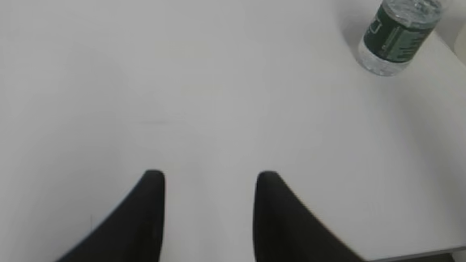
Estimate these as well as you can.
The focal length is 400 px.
How far off is the bottle near (401, 24) from whoever took this picture? I need it in centimetres. Leave out the unit.
40.6
How much do the fingers need to go left or right to get in line with the bottle near (401, 24)? I need it in centimetres.
right: 19.3
